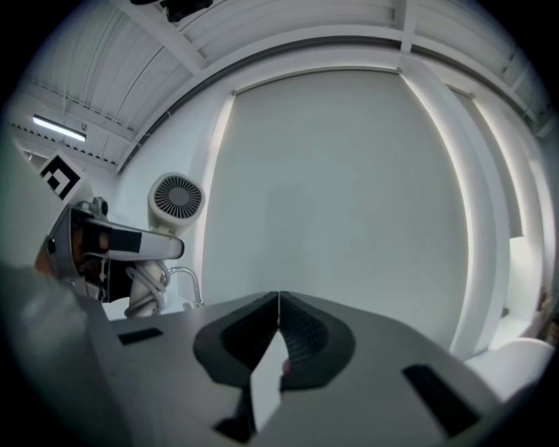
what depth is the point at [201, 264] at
68cm
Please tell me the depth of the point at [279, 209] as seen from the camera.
60cm
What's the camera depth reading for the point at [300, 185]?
58cm
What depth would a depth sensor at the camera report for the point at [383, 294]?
43cm
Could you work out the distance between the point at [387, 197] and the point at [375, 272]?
32cm
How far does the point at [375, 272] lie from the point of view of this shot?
45cm
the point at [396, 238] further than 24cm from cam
Yes
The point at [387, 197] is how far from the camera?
47cm
